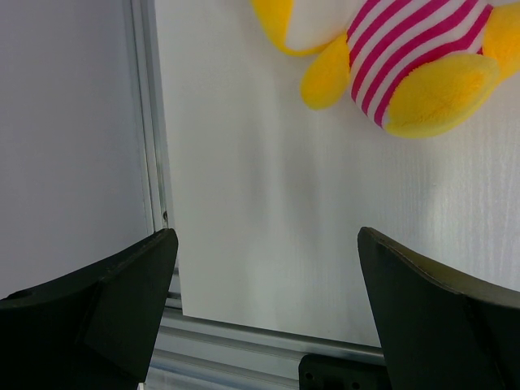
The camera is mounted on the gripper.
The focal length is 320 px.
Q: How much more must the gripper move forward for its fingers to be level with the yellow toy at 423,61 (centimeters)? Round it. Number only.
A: 7
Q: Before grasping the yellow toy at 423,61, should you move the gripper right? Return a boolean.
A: True
